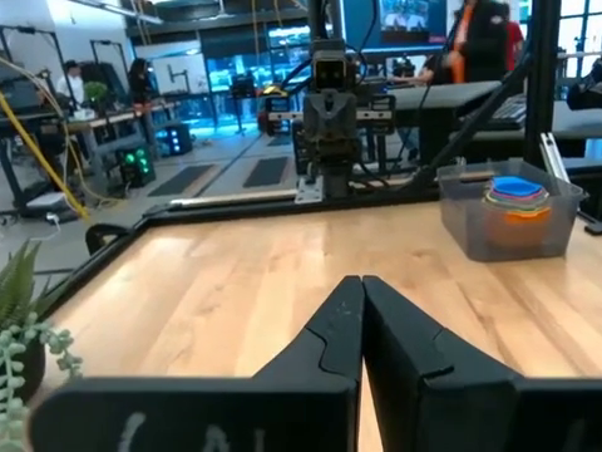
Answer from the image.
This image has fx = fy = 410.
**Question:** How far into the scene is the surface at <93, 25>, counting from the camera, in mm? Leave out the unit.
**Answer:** 4939

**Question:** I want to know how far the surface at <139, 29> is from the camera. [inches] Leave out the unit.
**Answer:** 203.8

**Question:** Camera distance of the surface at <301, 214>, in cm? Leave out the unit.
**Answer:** 76.8

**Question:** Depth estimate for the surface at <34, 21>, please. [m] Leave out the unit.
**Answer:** 4.542

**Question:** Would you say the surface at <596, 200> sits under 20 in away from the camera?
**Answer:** no

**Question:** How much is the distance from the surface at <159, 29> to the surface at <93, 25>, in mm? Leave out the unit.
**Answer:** 734

